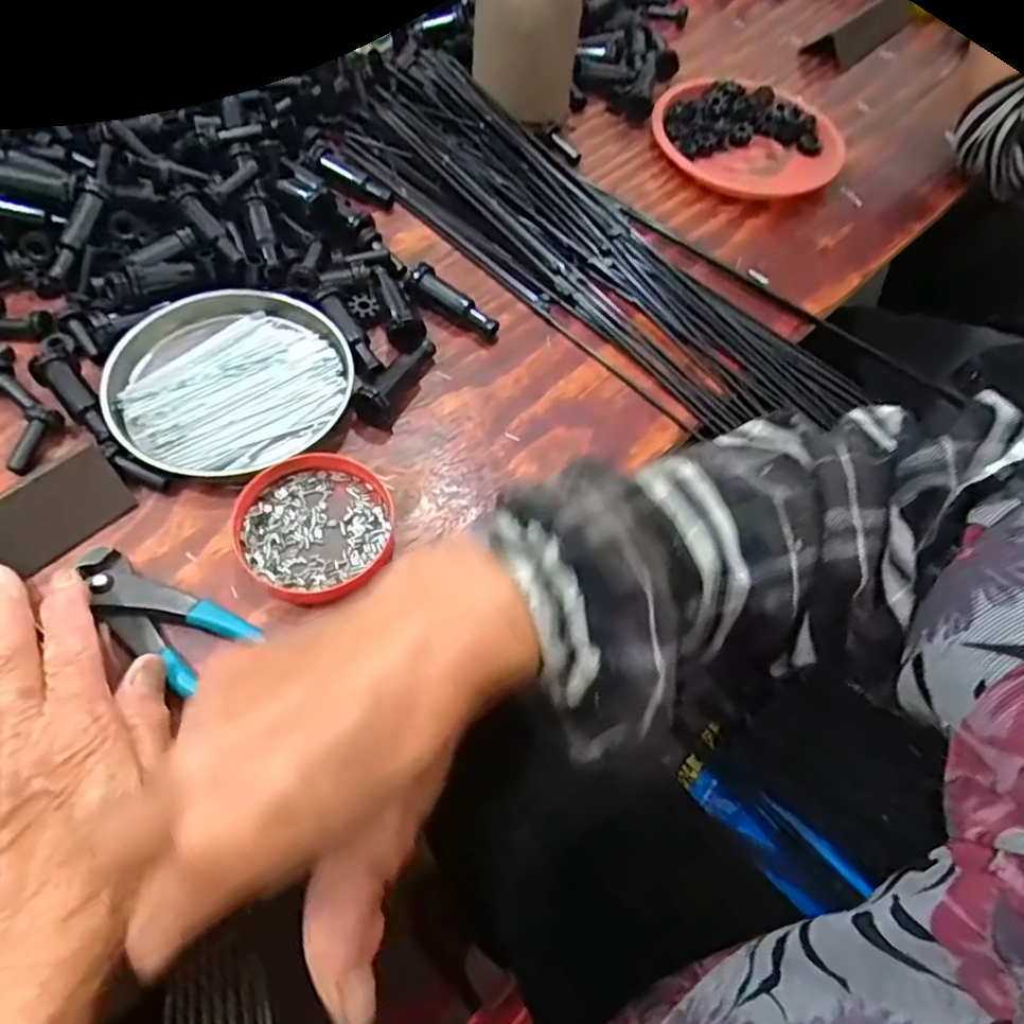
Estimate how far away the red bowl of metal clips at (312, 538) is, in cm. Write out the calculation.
Opposite edges: (231, 527), (394, 527)
Physical span: about 8.6 cm
Span in pixels = 394 - 231 = 163 px
Focal length: about 680 px
Depth = focal length * physical span / span in pixels = 680 * 8.6 / 163 = 35.9 cm
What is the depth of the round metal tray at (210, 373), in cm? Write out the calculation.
Opposite edges: (100, 384), (354, 384)
Physical span: about 14.7 cm
Span in pixels = 354 - 100 = 254 px
Depth = focal length * physical span / span in pixels = 680 * 14.7 / 254 = 39.4 cm
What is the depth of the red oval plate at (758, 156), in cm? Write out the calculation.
Opposite edges: (651, 131), (846, 147)
Physical span: about 16.5 cm
Span in pixels = sqrt((846 - 651)^2 + (147 - 131)^2) = 196 px
Depth = focal length * physical span / span in pixels = 680 * 16.5 / 196 = 57.2 cm
